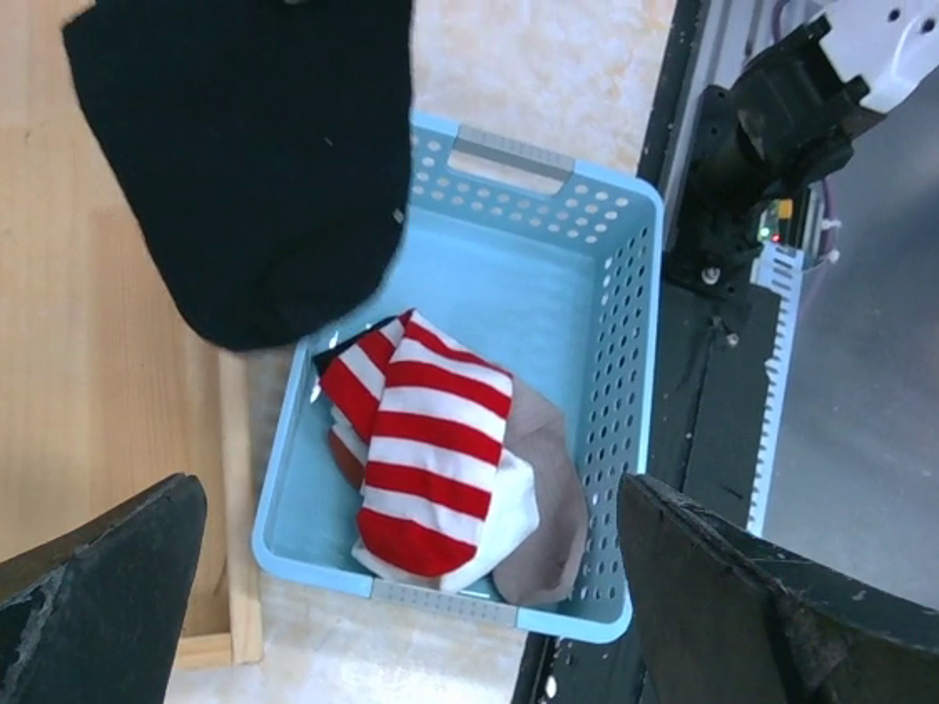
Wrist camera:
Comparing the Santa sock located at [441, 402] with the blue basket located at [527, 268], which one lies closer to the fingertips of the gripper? the Santa sock
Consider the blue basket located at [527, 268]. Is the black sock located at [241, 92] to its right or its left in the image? left
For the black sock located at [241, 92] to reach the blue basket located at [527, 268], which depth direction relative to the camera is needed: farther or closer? farther
